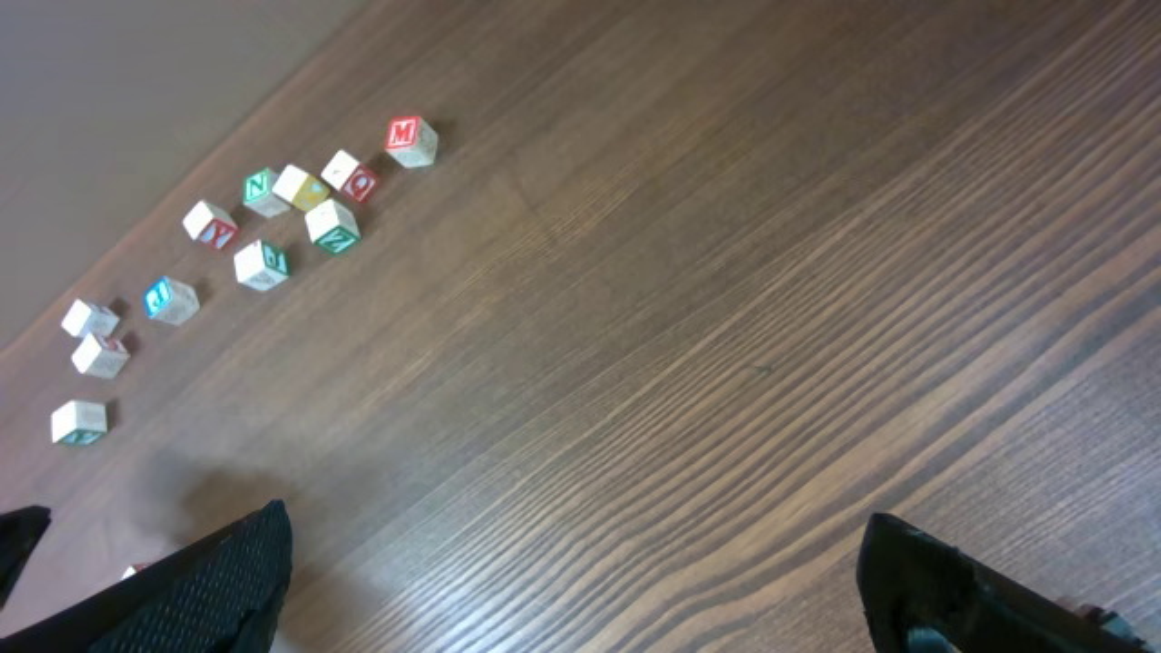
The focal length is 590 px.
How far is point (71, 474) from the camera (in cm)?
54.0
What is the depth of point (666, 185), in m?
0.428
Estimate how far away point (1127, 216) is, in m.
0.328
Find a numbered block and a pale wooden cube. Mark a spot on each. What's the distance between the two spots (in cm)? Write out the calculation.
Numbered block: at (412, 138), depth ~ 48.5 cm
Pale wooden cube: at (91, 318), depth ~ 56.5 cm
Gap across the image ~ 36.6 cm
Depth gap = 56.5 - 48.5 = 8.0 cm
Distance = sqrt(gap across the image**2 + depth gap**2) = sqrt(36.6**2 + 8.0**2) = 37.5 cm
